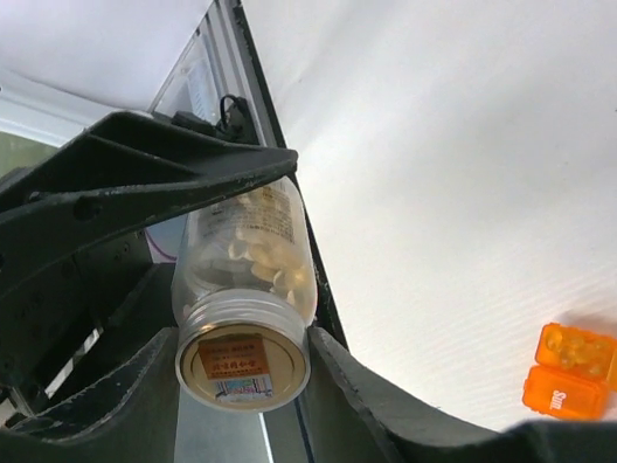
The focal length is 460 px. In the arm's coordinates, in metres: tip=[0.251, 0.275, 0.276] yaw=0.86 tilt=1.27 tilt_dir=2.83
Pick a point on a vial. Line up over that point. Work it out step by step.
Vial: at (245, 283)
Going straight down, the gripper lands at: (539, 351)
Gap right in the image ≈ 0.009 m (as if seen from straight overhead; perspective puts the point's pixel left of the landing spot)
Gap up in the image ≈ 0.016 m
Image right, in the arm's axes = (cos(yaw), sin(yaw)) = (cos(0.86), sin(0.86)) = (0.652, 0.758)
Image up, in the arm's axes = (-sin(yaw), cos(yaw)) = (-0.758, 0.652)
Move = gap right × image right + gap up × image up = 0.009 × (0.652, 0.758) + 0.016 × (-0.758, 0.652) = (-0.006, 0.017) m
Target = tip + move = (0.251, 0.275) + (-0.006, 0.017) = (0.245, 0.292) m
Distance to move = √((-0.006)² + 0.017²) = 0.018 m
Lined up to begin with (within 0.02 m)? 0.018 < 0.02, so yes
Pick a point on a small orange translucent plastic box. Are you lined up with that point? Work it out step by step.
Small orange translucent plastic box: at (569, 386)
Going straight down, the gripper lands at: (539, 351)
Gap right in the image ≈ 0.015 m
Gap up in the image ≈ -0.021 m
Image right, in the arm's axes = (cos(yaw), sin(yaw)) = (cos(0.86), sin(0.86)) = (0.652, 0.758)
Image up, in the arm's axes = (-sin(yaw), cos(yaw)) = (-0.758, 0.652)
Move = gap right × image right + gap up × image up = 0.015 × (0.652, 0.758) + (-0.021) × (-0.758, 0.652) = (0.026, -0.002) m
Target = tip + move = (0.251, 0.275) + (0.026, -0.002) = (0.277, 0.273) m
Distance to move = √(0.026² + (-0.002)²) = 0.026 m
Lined up (within 0.02 m)? 0.026 ≥ 0.02, so no
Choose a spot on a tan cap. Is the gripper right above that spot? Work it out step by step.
Tan cap: at (242, 367)
Going straight down, the gripper lands at: (539, 351)
Gap right in the image ≈ 0.008 m (as if seen from straight overhead; perspective puts the point's pixel left of the landing spot)
Gap up in the image ≈ -0.010 m
Image right, in the arm's axes = (cos(yaw), sin(yaw)) = (cos(0.86), sin(0.86)) = (0.652, 0.758)
Image up, in the arm's axes = (-sin(yaw), cos(yaw)) = (-0.758, 0.652)
Move = gap right × image right + gap up × image up = 0.008 × (0.652, 0.758) + (-0.010) × (-0.758, 0.652) = (0.013, 0.000) m
Target = tip + move = (0.251, 0.275) + (0.013, 0.000) = (0.264, 0.275) m
Distance to move = √(0.013² + 0.000²) = 0.013 m
Lined up (within 0.02 m)? 0.013 < 0.02, so yes
